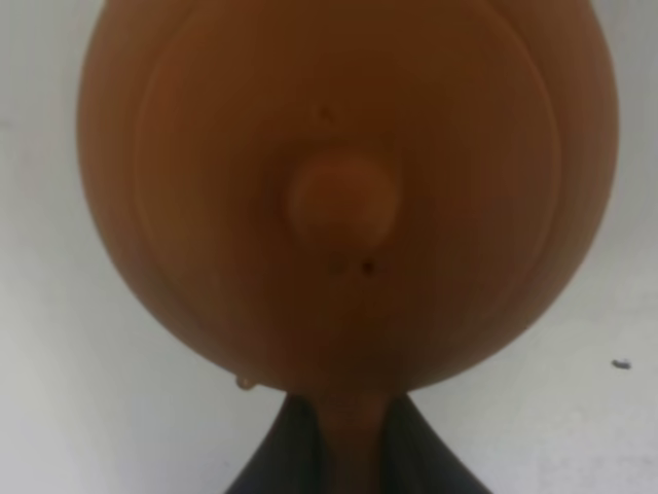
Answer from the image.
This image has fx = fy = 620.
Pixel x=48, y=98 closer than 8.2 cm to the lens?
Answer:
No.
